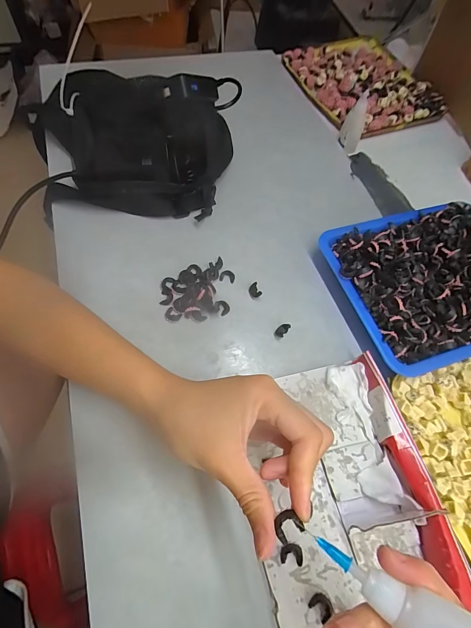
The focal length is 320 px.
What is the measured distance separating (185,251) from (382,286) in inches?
8.07

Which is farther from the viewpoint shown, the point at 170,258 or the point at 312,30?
the point at 312,30

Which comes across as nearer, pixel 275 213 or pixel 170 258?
pixel 170 258

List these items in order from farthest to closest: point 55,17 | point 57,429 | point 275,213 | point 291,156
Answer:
point 55,17
point 57,429
point 291,156
point 275,213

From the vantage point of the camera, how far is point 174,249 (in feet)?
1.161

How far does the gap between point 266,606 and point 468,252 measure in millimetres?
364

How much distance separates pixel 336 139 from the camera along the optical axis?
0.473 metres

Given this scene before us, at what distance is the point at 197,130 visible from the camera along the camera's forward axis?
365mm

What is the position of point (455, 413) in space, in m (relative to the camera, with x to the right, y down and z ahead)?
(0.201, 0.091, 0.291)

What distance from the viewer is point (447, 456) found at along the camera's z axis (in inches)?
10.37

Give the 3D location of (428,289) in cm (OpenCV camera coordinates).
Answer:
(18.9, -2.4, 31.2)

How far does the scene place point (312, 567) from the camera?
229mm

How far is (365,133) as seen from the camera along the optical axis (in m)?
0.484

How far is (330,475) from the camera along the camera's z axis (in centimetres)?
25.6

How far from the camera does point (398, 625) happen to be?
0.442 feet

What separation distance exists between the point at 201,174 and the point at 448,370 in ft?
1.099

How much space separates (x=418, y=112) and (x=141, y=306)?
529 millimetres

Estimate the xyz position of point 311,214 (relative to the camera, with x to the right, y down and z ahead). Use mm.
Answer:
(98, -128, 413)

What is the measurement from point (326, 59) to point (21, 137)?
1503 mm

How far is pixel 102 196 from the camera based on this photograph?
1.174ft

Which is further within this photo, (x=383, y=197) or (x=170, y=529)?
(x=383, y=197)

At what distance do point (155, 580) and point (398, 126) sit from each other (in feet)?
2.075

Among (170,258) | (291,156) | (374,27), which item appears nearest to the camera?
(170,258)
